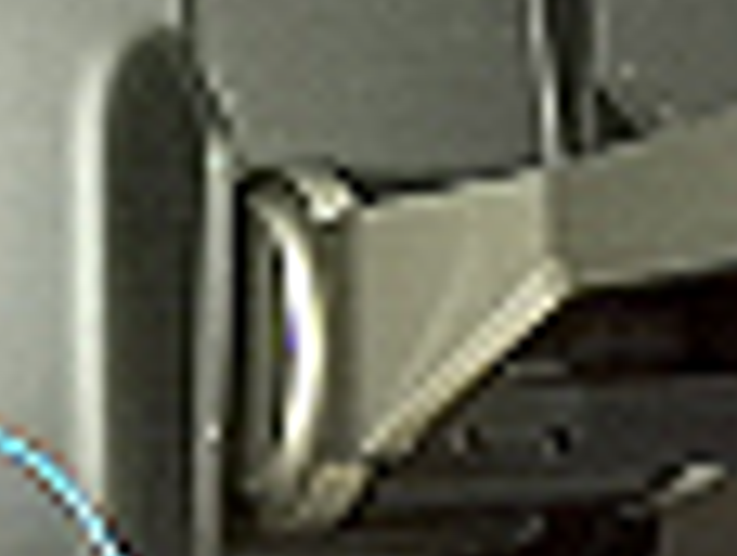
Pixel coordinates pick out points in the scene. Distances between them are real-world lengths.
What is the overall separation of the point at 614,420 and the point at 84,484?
0.643 feet

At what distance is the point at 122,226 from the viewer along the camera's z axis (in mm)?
399

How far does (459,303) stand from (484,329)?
0.012 meters

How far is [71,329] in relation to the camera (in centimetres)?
39.5

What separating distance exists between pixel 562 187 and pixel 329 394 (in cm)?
10.5

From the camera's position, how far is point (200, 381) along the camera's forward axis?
382 mm

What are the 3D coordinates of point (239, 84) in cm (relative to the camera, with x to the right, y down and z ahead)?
(-5.3, -7.8, 47.5)

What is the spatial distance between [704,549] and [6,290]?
0.319m

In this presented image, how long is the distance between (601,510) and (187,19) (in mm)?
264

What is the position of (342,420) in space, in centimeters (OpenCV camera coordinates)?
(-0.8, 4.2, 33.6)

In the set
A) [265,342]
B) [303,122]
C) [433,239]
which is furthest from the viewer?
[303,122]

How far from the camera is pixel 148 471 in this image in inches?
15.33

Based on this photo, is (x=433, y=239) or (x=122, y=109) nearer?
(x=433, y=239)

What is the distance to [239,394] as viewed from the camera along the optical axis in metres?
0.387

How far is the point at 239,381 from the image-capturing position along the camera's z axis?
1.270ft

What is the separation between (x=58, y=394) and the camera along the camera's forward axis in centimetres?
39.0

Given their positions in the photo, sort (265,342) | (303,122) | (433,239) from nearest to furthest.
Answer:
(433,239)
(265,342)
(303,122)

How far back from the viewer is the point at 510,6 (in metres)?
0.543

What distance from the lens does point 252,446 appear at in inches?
14.92

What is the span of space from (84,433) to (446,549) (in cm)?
16.5

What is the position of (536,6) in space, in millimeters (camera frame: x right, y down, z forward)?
(77, -125, 547)
